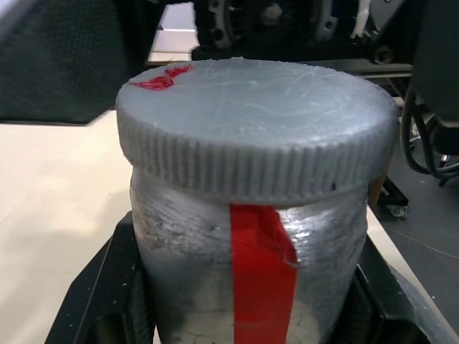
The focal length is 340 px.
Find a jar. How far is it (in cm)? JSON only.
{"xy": [248, 286], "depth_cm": 5.7}
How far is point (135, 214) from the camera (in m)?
0.064
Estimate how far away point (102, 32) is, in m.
0.075
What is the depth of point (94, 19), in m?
0.072
